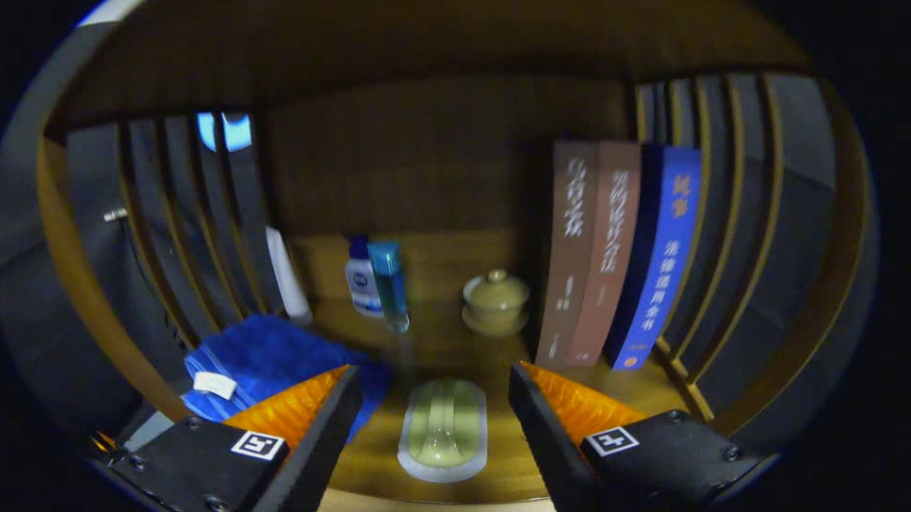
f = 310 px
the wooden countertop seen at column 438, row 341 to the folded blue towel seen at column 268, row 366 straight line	20.7 centimetres
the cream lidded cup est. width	7.2 centimetres
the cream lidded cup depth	34.5 centimetres
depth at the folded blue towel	24.6 centimetres
